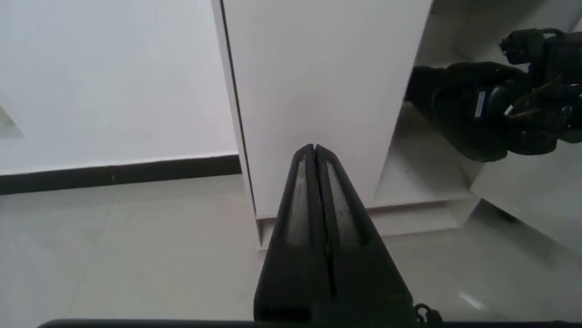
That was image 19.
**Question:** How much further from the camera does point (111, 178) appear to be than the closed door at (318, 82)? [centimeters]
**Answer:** About 40.0 cm further away.

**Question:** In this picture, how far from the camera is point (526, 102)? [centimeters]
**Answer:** Roughly 36.8 cm.

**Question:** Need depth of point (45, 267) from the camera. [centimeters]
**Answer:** I'd say 69.6 cm.

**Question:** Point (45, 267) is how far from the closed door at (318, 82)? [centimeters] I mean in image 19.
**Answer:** Looks like 77.1 cm.

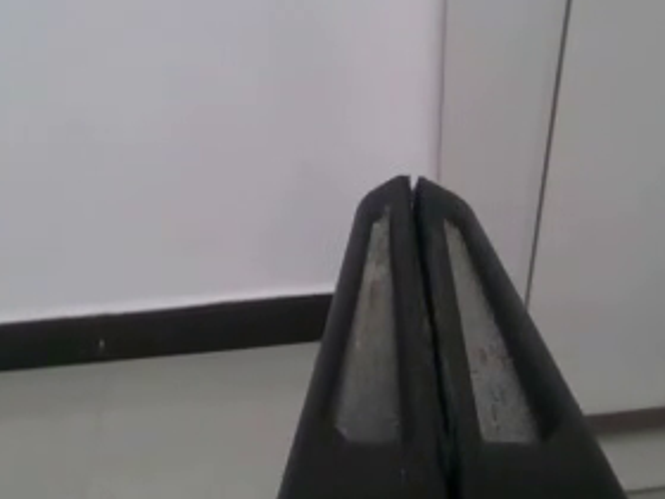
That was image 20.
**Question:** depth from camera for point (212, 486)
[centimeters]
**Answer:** Approximately 82.1 cm.

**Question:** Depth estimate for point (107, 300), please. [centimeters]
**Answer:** Close to 89.8 cm.

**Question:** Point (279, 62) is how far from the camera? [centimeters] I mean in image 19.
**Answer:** About 39.5 cm.

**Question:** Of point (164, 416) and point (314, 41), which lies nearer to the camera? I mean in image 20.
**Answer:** Going with point (314, 41).

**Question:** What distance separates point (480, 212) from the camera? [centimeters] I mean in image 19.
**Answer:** 79.9 cm.

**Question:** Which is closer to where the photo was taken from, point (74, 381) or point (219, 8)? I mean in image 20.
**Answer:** Point (219, 8) is nearer the lens.

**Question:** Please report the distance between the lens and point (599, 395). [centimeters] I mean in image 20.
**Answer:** About 70.3 cm from the camera.

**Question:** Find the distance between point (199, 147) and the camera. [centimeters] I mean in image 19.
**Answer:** It's 80.9 cm away.

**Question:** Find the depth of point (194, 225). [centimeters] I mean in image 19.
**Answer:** About 76.9 cm from the camera.

